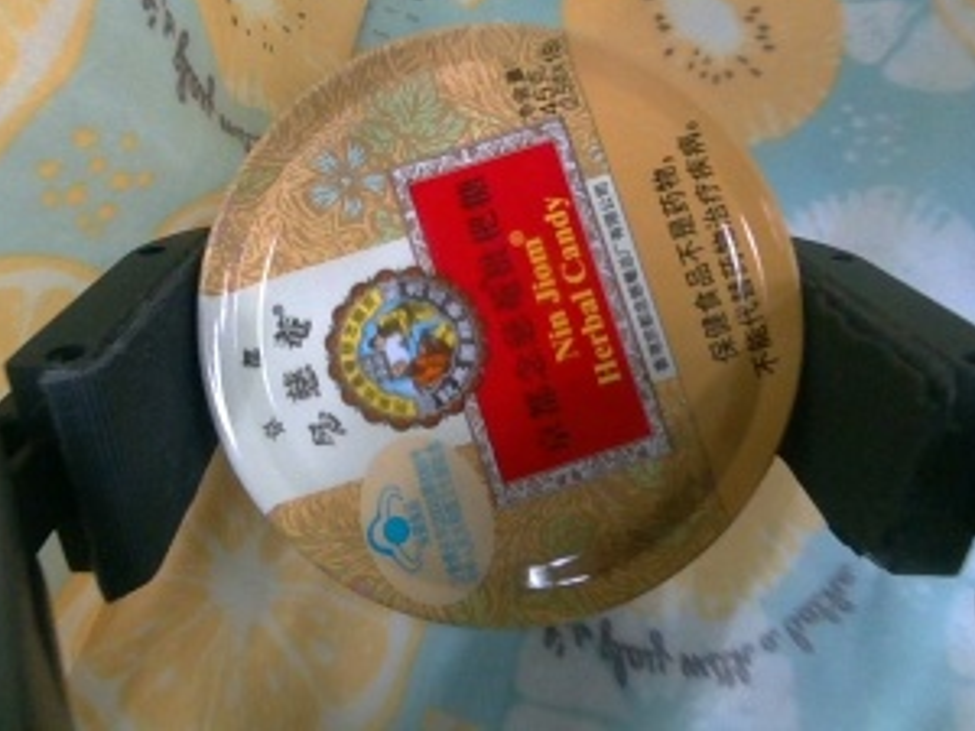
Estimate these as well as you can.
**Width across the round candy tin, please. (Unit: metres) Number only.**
0.063

